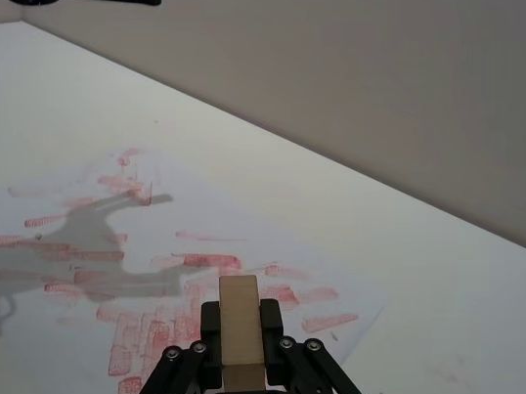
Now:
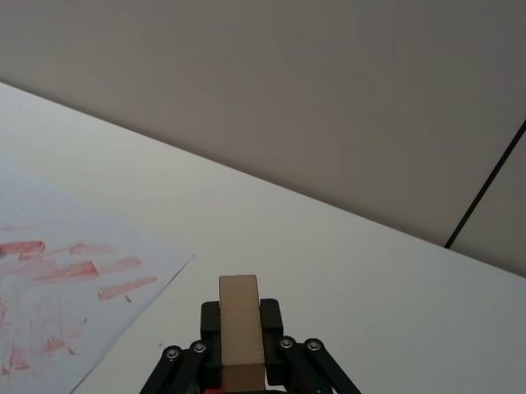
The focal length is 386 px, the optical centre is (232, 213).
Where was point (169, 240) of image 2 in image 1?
[363, 275]
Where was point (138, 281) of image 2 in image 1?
[339, 316]
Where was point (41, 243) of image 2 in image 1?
[236, 259]
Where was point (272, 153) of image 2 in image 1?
[461, 188]
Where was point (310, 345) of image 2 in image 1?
on the gripper
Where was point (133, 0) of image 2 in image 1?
[330, 15]
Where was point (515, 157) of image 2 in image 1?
out of view
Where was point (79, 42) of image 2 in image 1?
[260, 54]
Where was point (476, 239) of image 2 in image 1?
out of view
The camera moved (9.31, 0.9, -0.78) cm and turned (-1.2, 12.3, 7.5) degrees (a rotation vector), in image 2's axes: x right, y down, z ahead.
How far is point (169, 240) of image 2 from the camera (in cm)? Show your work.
Same point in image 1: (363, 275)
Lens distortion: small
Without the rotation = (363, 275) rotated by (1.2, -12.3, -7.5) degrees = (282, 252)
Disparity in x = 282 − 169 = 113 px
Pixels from centre = 282 − 232 = 50 px
Depth = (focal length × move right − pixels from centre × move ahead) ÷ disparity = (386 × 9.31 − 50 × (-0.78)) ÷ 113 = (3593.66 − (-39)) ÷ 113 = 3632.66 ÷ 113 = 32.1 cm
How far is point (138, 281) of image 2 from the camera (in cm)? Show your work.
Same point in image 1: (339, 316)
Lens distortion: small
Without the rotation = (339, 316) rotated by (1.2, -12.3, -7.5) degrees = (265, 295)
Disparity in x = 265 − 138 = 127 px
Pixels from centre = 265 − 232 = 33 px
Depth = (focal length × move right − pixels from centre × move ahead) ÷ disparity = (386 × 9.31 − 33 × (-0.78)) ÷ 127 = (3593.66 − (-25.74)) ÷ 127 = 3619.4 ÷ 127 = 28.5 cm
